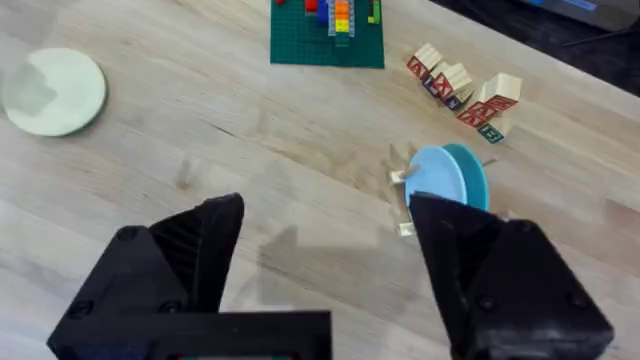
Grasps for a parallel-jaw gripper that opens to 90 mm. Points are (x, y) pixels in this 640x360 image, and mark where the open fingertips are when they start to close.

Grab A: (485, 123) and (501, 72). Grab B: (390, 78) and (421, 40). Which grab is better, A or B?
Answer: A

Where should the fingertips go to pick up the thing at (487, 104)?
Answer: [[444, 48], [445, 107]]

